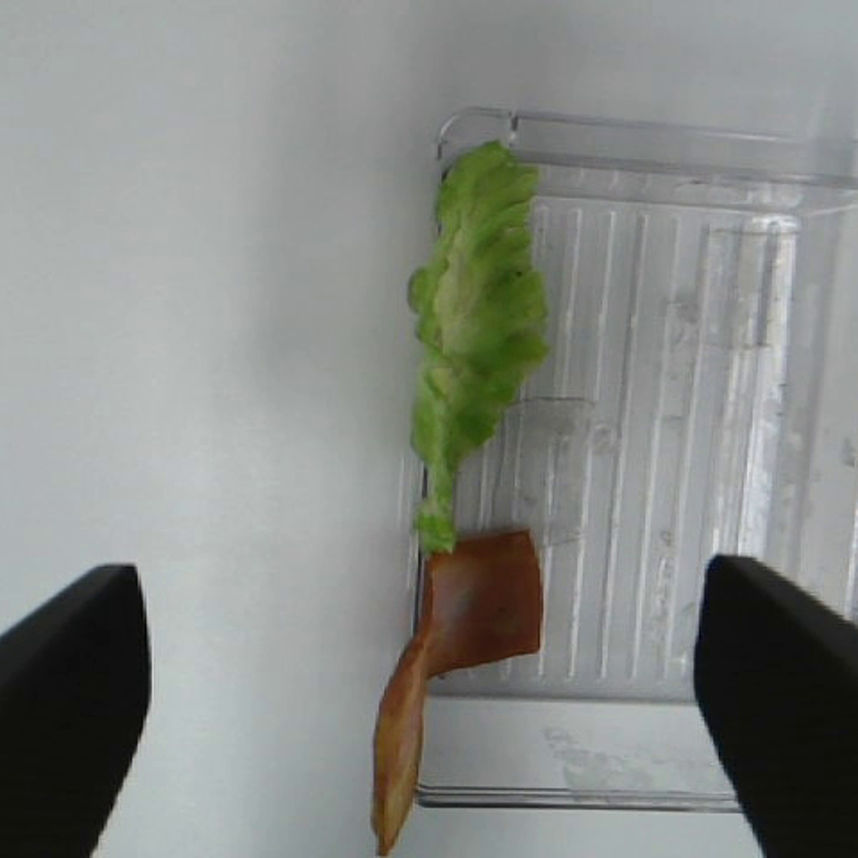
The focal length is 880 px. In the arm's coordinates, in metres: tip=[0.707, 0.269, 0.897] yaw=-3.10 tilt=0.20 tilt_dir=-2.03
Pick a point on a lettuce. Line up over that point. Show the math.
Lettuce: at (478, 299)
Where the gripper would land: (361, 388)
Error right in the picture ≈ 0.035 m
Error up in the picture ≈ 0.031 m
Picture right, in the arm's axes = (cos(yaw), sin(yaw)) = (cos(-3.10), sin(-3.10)) = (-0.999, -0.042)
Picture up, in the arm's axes = (-sin(yaw), cos(yaw)) = (0.042, -0.999)
Move = error right × picture right + error up × picture up = 0.035 × (-0.999, -0.042) + 0.031 × (0.042, -0.999) = (-0.034, -0.032) m
New position = tip + move = (0.707, 0.269) + (-0.034, -0.032) = (0.673, 0.237) m
Distance to move = √((-0.034)² + (-0.032)²) = 0.047 m
Lined up before the move (within 0.02 m)? 0.047 ≥ 0.02, so no
